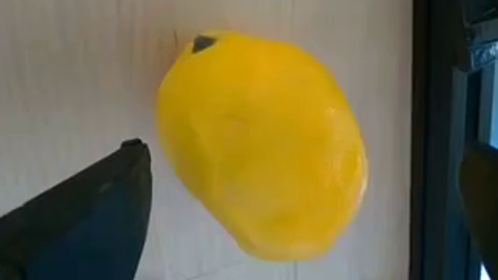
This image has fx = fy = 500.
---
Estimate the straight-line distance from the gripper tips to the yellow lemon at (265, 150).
1 centimetre
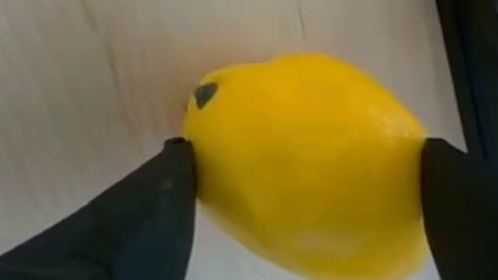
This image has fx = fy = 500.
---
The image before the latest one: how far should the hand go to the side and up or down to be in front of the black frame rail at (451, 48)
6 centimetres to the right, then 1 centimetre up
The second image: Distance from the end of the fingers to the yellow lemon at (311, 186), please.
1 centimetre
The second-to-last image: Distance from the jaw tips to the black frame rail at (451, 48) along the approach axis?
6 centimetres
